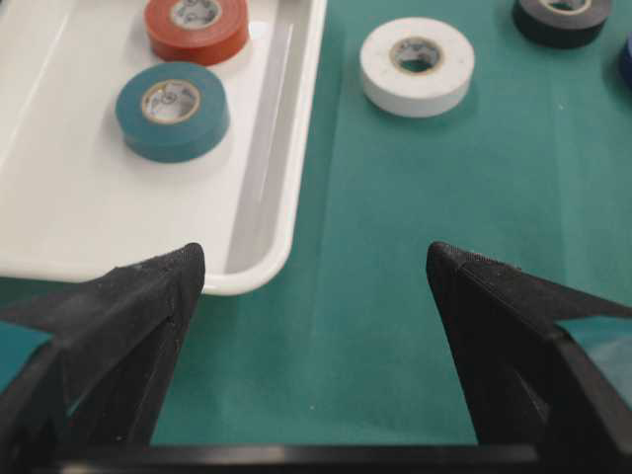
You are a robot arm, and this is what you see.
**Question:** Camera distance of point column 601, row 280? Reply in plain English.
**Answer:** Point column 601, row 280 sits 0.353 m from the camera.

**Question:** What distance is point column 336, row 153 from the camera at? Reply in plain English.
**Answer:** The scene depth at point column 336, row 153 is 0.405 m.

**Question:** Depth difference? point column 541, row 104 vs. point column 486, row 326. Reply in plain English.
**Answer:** Along the optical axis, point column 541, row 104 is offset behind point column 486, row 326 by 0.296 m.

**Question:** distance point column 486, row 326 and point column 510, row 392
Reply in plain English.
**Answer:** The straight-line distance between point column 486, row 326 and point column 510, row 392 is 0.016 m.

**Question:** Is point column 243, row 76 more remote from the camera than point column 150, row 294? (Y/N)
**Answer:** Y

